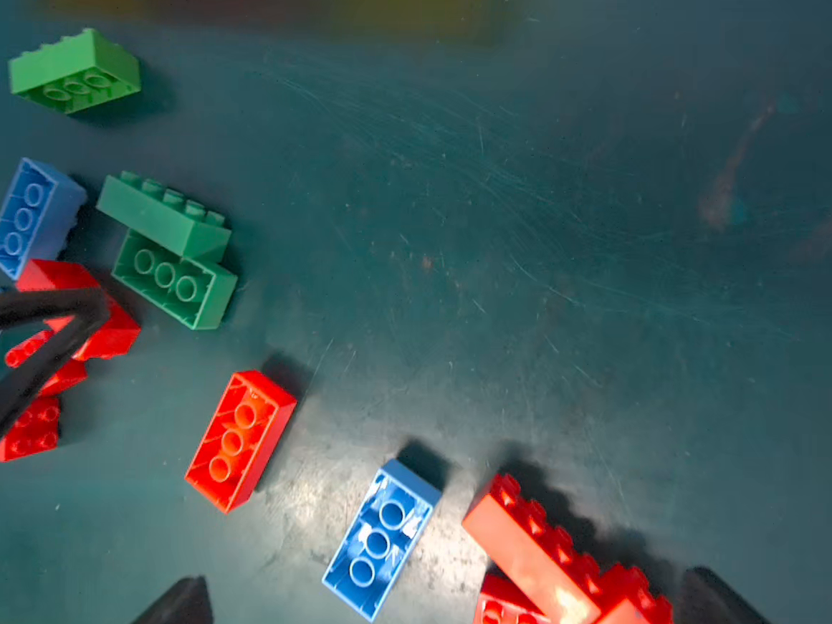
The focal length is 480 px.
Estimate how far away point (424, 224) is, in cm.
25.3
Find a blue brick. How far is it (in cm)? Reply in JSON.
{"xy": [400, 501], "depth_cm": 23.3}
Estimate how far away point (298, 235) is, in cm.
27.2
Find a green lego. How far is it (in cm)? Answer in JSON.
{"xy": [80, 71], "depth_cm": 27.5}
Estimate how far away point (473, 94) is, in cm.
24.6
